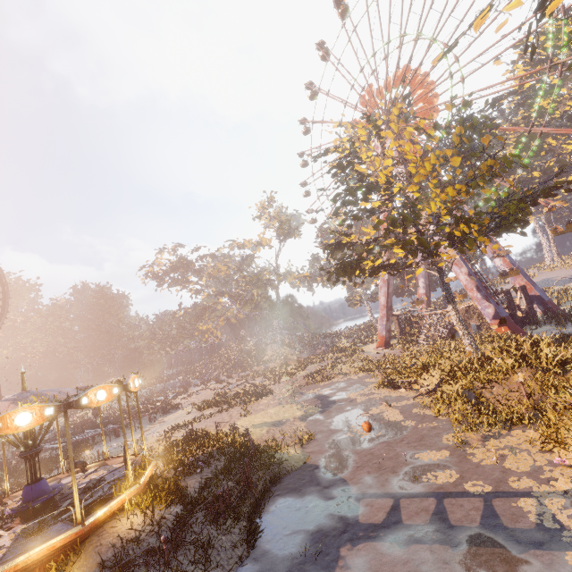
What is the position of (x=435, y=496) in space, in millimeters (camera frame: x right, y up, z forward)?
(4568, -6422, 8727)

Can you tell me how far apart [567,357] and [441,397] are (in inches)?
239

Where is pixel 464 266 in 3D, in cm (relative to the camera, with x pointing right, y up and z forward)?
(1684, 182, 2702)

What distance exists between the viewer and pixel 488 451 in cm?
1027

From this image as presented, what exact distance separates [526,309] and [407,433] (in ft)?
75.9

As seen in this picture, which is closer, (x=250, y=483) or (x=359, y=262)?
(x=250, y=483)

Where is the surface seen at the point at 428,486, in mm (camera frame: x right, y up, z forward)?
(4611, -6489, 9250)

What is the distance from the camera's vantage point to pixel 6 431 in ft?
26.0

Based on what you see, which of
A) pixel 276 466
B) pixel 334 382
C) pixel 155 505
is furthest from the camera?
pixel 334 382

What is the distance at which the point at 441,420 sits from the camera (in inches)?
539

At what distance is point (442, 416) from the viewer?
14.0 metres

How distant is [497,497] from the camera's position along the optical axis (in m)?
8.09

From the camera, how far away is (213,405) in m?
26.6

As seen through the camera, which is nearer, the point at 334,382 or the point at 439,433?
the point at 439,433

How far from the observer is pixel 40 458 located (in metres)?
22.3

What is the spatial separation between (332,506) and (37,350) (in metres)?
97.6

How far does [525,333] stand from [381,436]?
1874 centimetres

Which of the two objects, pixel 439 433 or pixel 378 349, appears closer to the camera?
pixel 439 433

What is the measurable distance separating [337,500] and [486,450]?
18.9 ft

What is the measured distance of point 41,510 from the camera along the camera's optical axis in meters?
10.3

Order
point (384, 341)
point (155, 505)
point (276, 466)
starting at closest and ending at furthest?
point (155, 505), point (276, 466), point (384, 341)

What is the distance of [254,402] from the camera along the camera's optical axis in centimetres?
2430

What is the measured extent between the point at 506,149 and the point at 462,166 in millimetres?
64733
